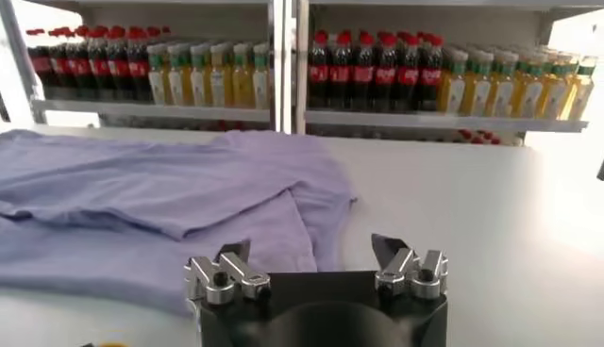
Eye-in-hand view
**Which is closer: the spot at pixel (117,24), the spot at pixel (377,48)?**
the spot at pixel (377,48)

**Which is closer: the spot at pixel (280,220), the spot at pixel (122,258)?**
the spot at pixel (122,258)

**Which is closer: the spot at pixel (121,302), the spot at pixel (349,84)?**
the spot at pixel (121,302)

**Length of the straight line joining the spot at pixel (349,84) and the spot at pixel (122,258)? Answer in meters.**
0.892 m

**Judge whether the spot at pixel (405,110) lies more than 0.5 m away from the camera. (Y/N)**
Y

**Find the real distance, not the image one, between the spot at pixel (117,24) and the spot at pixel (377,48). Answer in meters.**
1.133 m

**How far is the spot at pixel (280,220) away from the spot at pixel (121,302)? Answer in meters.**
0.146 m

